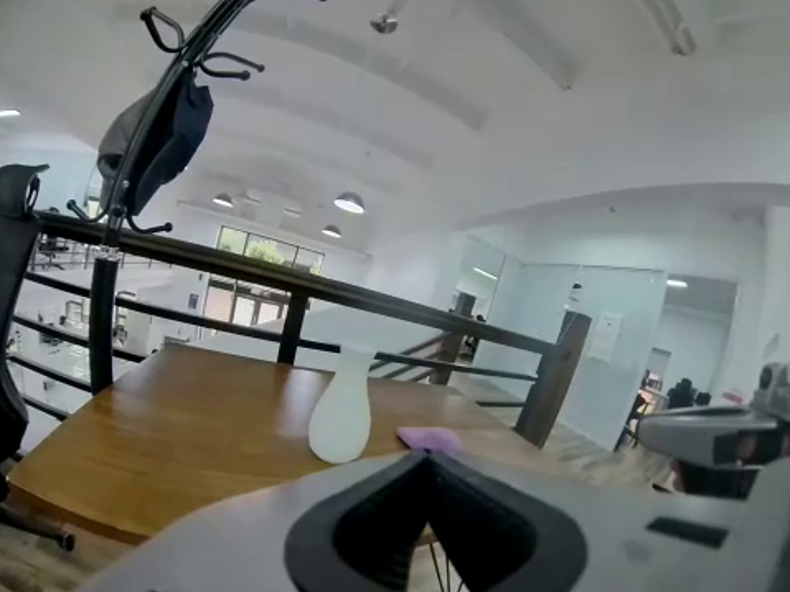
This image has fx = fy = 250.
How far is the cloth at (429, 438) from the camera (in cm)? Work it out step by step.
Real span ≈ 13.7 cm
Opposite edges: (397, 434), (459, 443)
Apparent span = √((459 − 397)² + (443 − 434)²) = 63 px
Distance = focal length × real span / apparent span = 250 × 13.7 / 63 = 54.4 cm
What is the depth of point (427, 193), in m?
4.10
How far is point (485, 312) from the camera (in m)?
4.47
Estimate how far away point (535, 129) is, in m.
2.13
